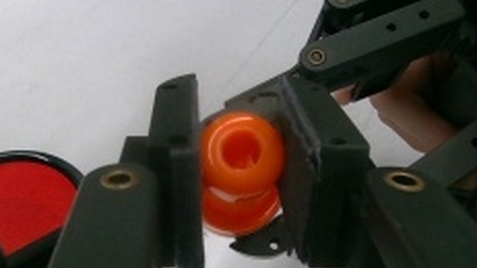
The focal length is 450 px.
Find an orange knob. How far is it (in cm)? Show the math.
Position in the image: (240, 141)
Edges: (242, 112), (242, 233)
Span in pixels = 233 - 112 = 121 px
Physical span ~ 2.8 cm
Distance = focal length * physical span / span in pixels = 450 * 2.8 / 121 = 10.4 cm
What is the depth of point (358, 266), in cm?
8.1
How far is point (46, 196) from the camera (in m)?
0.198
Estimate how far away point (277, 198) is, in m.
0.105
